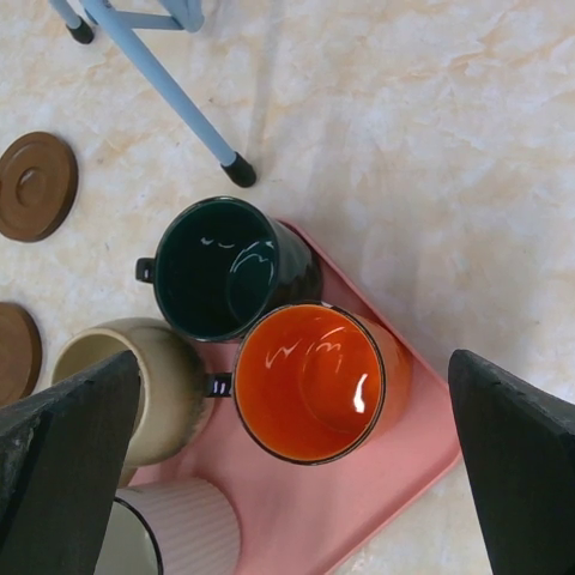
Which way would you flick the dark green cup near <230, 268>, right or left from the camera's view, to shrink its gap to the orange cup near <319, 382>?
=> right
Scanning upward from the bottom edge of the image, which of the orange cup near <319, 382> or the dark green cup near <230, 268> do you hit first?
=> the orange cup
Which edge of the photo, right or left, is the beige cup near <174, 406> nearer to?
=> left
From the camera's perspective, should a hand pushing the beige cup near <174, 406> sideways toward the gripper start on its left or right side?
=> left
